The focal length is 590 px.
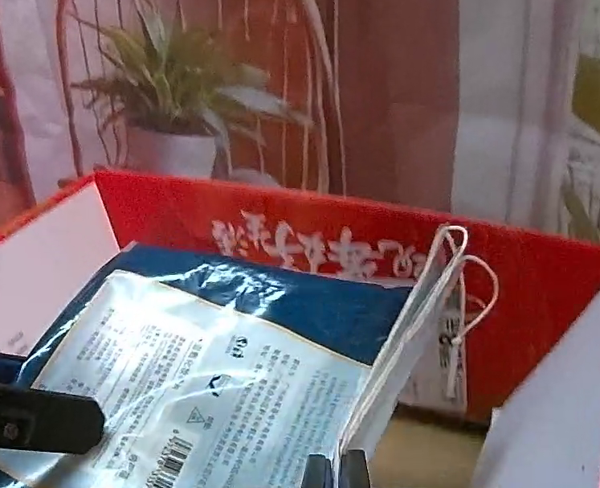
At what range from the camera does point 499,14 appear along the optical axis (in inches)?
16.98

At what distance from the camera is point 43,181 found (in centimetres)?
89.7

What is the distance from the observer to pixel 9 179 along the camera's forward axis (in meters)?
0.959

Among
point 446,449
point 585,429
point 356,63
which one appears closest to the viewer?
point 585,429

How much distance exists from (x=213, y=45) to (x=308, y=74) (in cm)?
11.8

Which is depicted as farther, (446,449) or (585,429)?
(446,449)

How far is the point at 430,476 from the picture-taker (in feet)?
0.983

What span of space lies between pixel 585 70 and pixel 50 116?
2.335 feet

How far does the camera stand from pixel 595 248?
0.804 ft

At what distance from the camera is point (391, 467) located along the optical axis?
1.020ft

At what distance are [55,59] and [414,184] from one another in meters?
0.532

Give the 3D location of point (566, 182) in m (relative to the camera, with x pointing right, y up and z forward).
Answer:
(0.219, 0.055, 0.459)

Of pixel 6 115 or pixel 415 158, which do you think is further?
pixel 6 115

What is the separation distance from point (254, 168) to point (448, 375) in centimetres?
39.2

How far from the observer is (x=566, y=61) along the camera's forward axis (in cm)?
41.7

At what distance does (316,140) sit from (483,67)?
187 mm

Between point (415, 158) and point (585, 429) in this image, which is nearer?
point (585, 429)

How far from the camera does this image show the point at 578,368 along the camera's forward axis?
0.226 meters

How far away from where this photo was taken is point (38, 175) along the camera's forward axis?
2.945 feet

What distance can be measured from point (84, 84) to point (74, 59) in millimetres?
38

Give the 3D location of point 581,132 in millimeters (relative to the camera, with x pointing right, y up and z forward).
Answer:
(222, 95, 435)

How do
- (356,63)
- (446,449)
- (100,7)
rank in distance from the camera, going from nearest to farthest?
(446,449) < (356,63) < (100,7)

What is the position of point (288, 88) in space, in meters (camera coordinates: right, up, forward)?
(-0.012, 0.153, 0.576)
